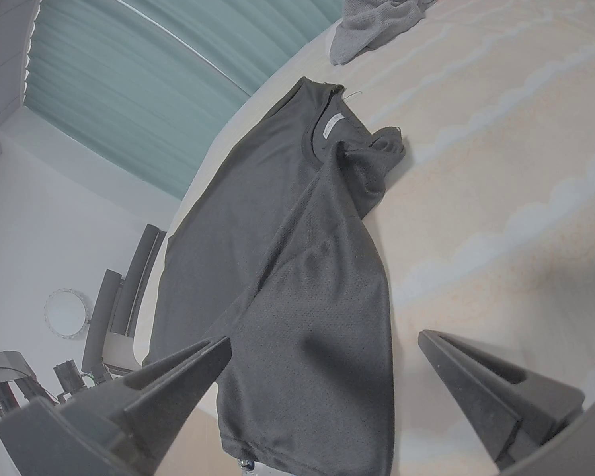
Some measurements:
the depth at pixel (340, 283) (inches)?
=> 4.5in
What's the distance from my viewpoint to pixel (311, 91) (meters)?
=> 0.286m
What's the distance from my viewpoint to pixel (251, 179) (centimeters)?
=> 31.0cm
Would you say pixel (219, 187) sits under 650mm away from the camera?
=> yes
